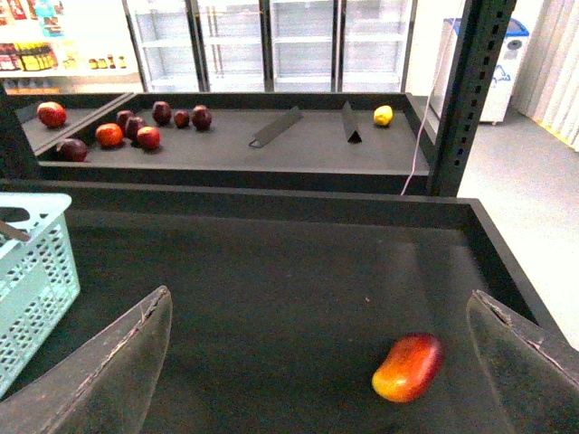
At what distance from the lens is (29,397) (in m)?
0.063

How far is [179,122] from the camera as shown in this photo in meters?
1.369

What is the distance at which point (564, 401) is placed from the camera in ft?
0.228

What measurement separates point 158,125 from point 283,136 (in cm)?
52.3

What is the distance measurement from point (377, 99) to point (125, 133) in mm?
985

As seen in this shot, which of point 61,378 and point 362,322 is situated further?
point 362,322

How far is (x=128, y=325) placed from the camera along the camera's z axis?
0.265 ft

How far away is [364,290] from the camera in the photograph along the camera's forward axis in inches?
25.70

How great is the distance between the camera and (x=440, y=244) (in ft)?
2.493

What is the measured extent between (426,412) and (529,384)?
1.488ft

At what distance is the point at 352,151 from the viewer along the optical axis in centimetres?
114.6

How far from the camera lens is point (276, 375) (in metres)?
0.512

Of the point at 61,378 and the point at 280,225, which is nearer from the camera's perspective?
the point at 61,378

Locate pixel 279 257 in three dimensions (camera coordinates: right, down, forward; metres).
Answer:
(-0.022, 0.073, 0.734)

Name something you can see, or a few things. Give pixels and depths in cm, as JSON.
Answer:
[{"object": "elongated orange-red fruit", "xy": [407, 368], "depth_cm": 45.9}]

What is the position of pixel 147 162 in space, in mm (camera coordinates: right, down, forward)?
(-445, -184, 1119)

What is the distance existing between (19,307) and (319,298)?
44.9cm
